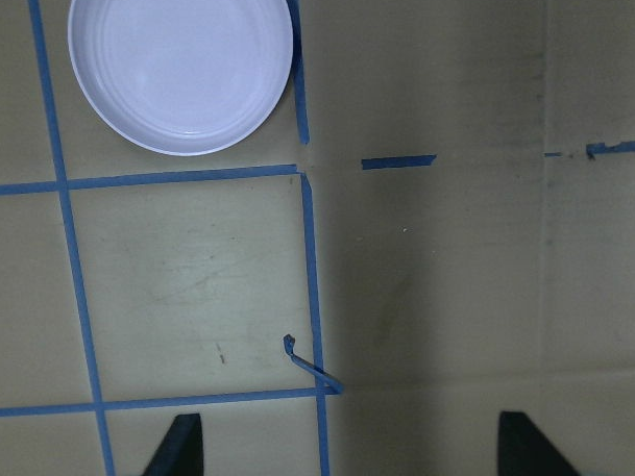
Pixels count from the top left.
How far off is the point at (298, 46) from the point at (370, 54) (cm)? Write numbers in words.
seven centimetres
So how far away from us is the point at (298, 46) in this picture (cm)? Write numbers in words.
forty-five centimetres
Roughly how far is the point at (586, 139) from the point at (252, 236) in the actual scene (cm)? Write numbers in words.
thirty-five centimetres
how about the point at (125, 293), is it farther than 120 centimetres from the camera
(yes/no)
no
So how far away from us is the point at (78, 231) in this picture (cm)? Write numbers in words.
forty-nine centimetres
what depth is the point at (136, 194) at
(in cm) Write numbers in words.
forty-eight centimetres
